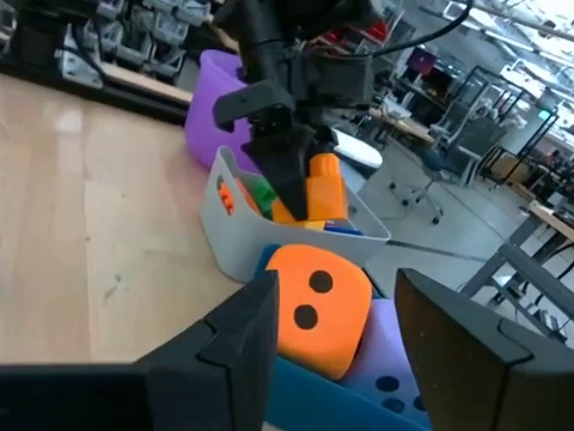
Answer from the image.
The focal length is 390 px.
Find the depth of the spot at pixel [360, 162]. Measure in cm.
Estimated at 211.6 centimetres.
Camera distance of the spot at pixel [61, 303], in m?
Roughly 0.278 metres from the viewpoint.
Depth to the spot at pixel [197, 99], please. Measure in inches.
It's roughly 20.7 inches from the lens.
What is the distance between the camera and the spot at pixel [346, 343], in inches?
It's 10.2 inches away.
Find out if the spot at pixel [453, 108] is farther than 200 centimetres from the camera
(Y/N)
Y.
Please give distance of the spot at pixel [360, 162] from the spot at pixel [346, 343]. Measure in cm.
Estimated: 192.9 centimetres.
